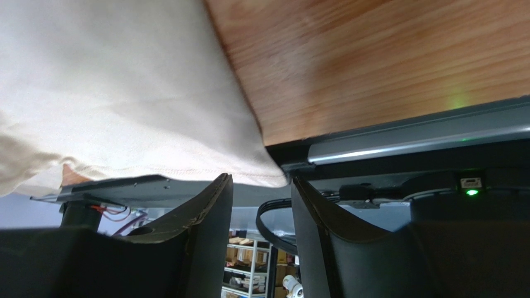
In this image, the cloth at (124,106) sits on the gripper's left.
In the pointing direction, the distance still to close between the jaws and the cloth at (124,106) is 1 cm.
